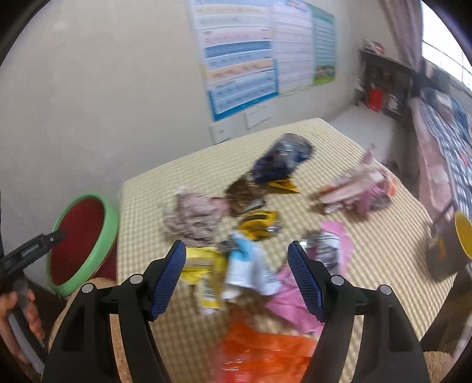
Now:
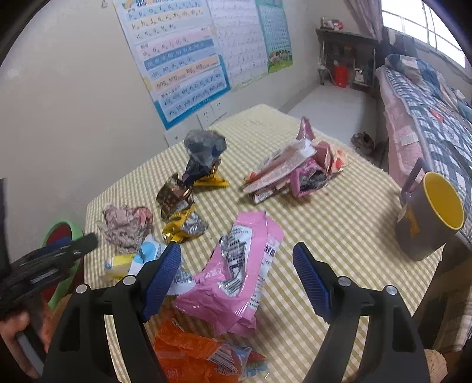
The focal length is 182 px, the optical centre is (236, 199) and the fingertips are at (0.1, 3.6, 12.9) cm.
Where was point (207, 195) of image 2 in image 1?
[278, 197]
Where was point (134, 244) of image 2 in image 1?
[207, 236]
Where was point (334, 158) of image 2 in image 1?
[389, 185]
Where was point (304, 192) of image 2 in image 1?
[370, 212]
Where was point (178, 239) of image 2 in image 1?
[253, 238]
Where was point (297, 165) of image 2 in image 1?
[368, 186]
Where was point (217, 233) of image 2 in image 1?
[291, 236]
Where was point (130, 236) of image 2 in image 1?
[207, 227]
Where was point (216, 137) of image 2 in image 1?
[304, 145]
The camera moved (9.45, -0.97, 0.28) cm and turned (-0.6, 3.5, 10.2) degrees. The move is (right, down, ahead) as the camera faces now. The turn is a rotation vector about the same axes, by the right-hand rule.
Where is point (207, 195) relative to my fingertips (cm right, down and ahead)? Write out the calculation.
Match in image 1: (278, 197)
Lens distortion: small
Corrected for the turn = (278, 197) rotated by (0.6, -3.5, -10.2) degrees = (265, 189)
Disparity in x = 265 - 207 = 58 px
Pixels from centre = 265 - 236 = 29 px
Depth = (focal length * move right - pixels from centre * move ahead) / disparity = (182 * 9.45 - 29 * 0.28) / 58 = (1719.9 - 8.12) / 58 = 1711.78 / 58 = 29.5 cm
Right of the camera = (x - centre x) * depth / focal length = (207 - 236) * 29.5 / 182 = -4.7 cm
Down from the camera = (y - centre y) * depth / focal length = (195 - 199) * 29.5 / 182 = -0.6 cm
Offset = (right, down, depth) - fingertips = (-4.7, -0.6, 29.5) - (0.1, 3.6, 12.9) = (-4.8, -4.2, 16.6) cm
Between the fingers? no
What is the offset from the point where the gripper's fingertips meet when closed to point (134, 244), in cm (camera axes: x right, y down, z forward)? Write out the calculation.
Match in image 1: (207, 236)
Lens distortion: too large to triangulate
Depth by eye: about 20.5 cm
Right of the camera: about -13.3 cm
Down from the camera: about 5.9 cm
Offset = (right, down, depth) - fingertips = (-13.3, 5.9, 20.5) - (0.1, 3.6, 12.9) = (-13.4, 2.3, 7.6) cm
Between the fingers? no
